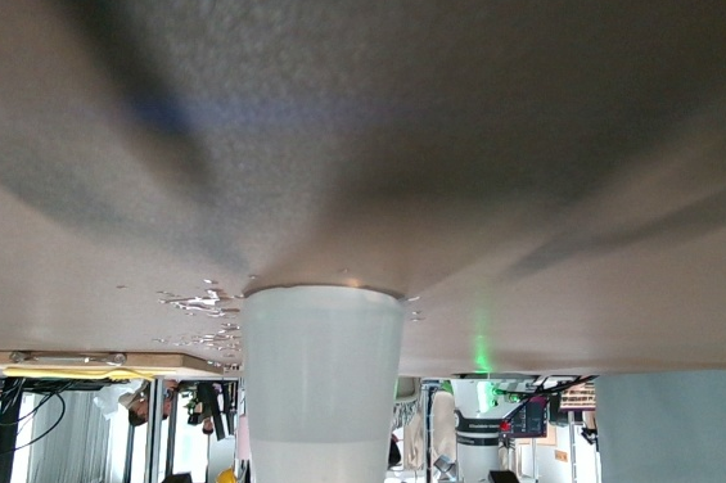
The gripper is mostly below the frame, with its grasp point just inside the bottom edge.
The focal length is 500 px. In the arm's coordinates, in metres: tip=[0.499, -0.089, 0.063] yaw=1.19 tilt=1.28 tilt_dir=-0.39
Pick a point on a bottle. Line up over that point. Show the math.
Bottle: pixel (323, 409)
Spot straight below the gripper: (348, 277)
Error right in the image ≈ -0.009 m
Error up in the image ≈ -0.020 m
Image right, in the arm's axes = (cos(yaw), sin(yaw)) = (cos(1.19), sin(1.19)) = (0.372, 0.928)
Image up, in the arm's axes = (-sin(yaw), cos(yaw)) = (-0.928, 0.372)
Move = error right × image right + error up × image up = -0.009 × (0.372, 0.928) + (-0.020) × (-0.928, 0.372) = (0.015, -0.016) m
Target = tip + move = (0.499, -0.089) + (0.015, -0.016) = (0.514, -0.105) m
Length of the move = √(0.015² + (-0.016)²) = 0.022 m
Lined up to begin with (within 0.02 m)? 0.022 ≥ 0.02, so no
